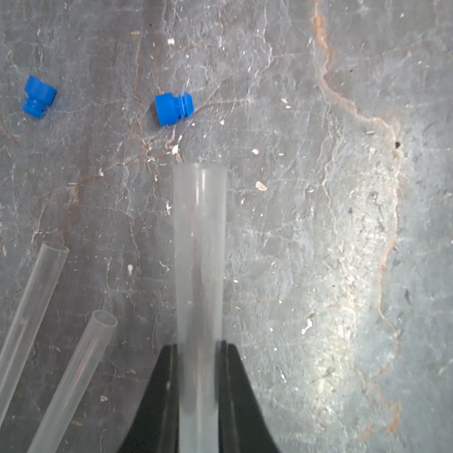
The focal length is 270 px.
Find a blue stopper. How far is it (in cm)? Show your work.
Pixel: (42, 92)
Opposite edges: (27, 112), (44, 82)
Size in the image = sqrt((44 - 27)^2 + (112 - 82)^2) = 34 px
Real size: about 2.0 cm
Depth = focal length * real size / size in the image = 270 * 2.0 / 34 = 15.9 cm
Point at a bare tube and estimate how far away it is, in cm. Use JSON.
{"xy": [101, 326], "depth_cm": 15.6}
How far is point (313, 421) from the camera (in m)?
0.14
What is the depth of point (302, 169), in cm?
15.0
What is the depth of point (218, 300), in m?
0.15
